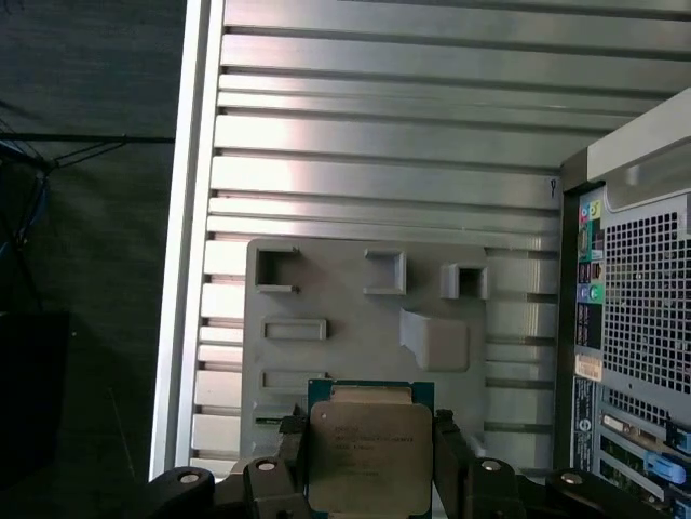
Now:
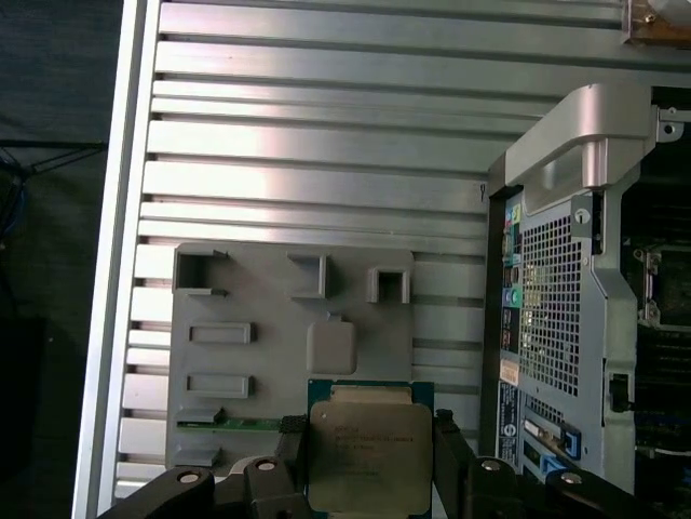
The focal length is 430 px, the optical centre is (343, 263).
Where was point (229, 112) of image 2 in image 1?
[298, 107]
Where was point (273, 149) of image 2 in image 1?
[345, 145]
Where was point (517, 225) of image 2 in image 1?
[597, 221]
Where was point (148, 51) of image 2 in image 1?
[213, 44]
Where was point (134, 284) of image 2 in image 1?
[204, 281]
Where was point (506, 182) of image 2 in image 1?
[589, 178]
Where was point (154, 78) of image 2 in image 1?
[220, 72]
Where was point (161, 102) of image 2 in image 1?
[227, 96]
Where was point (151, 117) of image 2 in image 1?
[217, 111]
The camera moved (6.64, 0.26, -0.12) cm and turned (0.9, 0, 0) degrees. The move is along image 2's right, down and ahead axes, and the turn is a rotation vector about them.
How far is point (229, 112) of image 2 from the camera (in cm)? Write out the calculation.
Match in image 1: (298, 107)
Lens distortion: small
Corrected for the turn = (298, 107) rotated by (-0.9, 0, 0) degrees = (298, 115)
Parallax in x = 298 - 229 = 69 px
Pixels from centre = 298 - 343 = -45 px
Depth = (focal length * move right - pixels from centre * move ahead) / parallax = (430 * 6.64 - (-45) * (-0.12)) / 69 = (2855.2 - 5.4) / 69 = 2849.8 / 69 = 41.3 cm
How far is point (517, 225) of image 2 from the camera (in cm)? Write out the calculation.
Match in image 1: (597, 221)
Lens distortion: small
Corrected for the turn = (597, 221) rotated by (-0.9, 0, 0) degrees = (597, 228)
Parallax in x = 597 - 517 = 80 px
Pixels from centre = 597 - 343 = 254 px
Depth = (focal length * move right - pixels from centre * move ahead) / parallax = (430 * 6.64 - 254 * (-0.12)) / 80 = (2855.2 - (-30.48)) / 80 = 2885.68 / 80 = 36.1 cm
